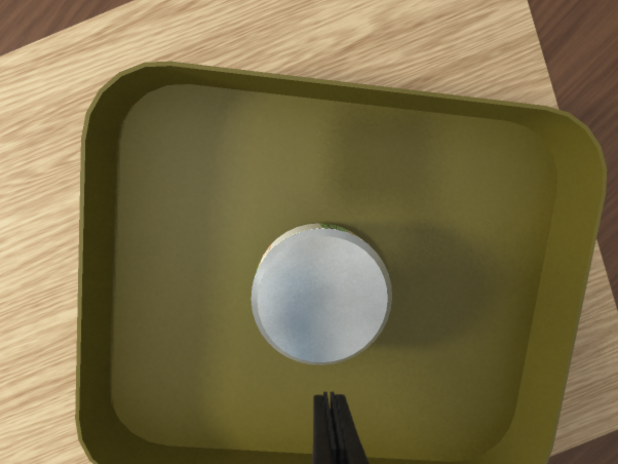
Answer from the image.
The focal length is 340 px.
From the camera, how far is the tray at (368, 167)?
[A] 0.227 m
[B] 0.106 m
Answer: A
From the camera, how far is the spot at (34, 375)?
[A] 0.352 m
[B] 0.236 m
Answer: B
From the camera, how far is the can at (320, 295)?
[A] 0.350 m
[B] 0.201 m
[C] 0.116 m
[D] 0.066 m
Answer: B
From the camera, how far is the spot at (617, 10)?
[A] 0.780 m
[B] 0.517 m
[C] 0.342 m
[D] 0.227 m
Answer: D
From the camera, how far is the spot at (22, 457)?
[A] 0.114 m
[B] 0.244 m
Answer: B
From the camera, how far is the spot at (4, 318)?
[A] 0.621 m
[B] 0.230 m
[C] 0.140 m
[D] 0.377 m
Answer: B
